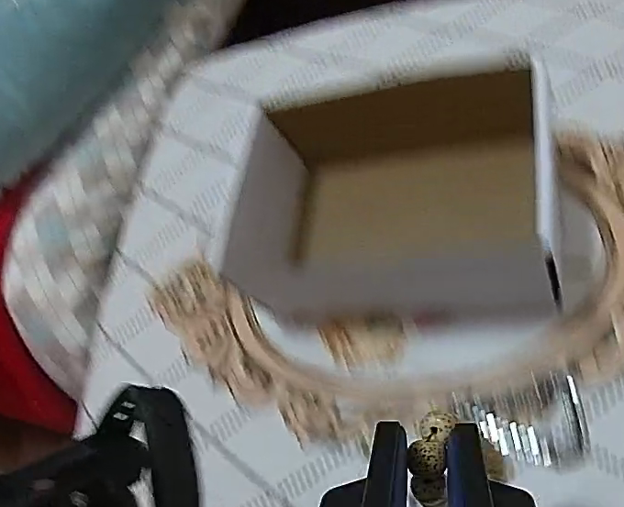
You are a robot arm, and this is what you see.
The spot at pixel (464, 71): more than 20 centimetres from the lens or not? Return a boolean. True
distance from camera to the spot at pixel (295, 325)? The camera is 35.4 centimetres from the spot at pixel (295, 325).
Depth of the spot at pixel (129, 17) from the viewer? 55.7 centimetres from the camera.
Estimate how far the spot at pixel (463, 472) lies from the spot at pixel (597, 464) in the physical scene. The distance is about 18.8 centimetres.
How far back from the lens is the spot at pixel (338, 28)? Estimated at 47.4 centimetres.
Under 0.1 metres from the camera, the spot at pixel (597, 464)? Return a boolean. False
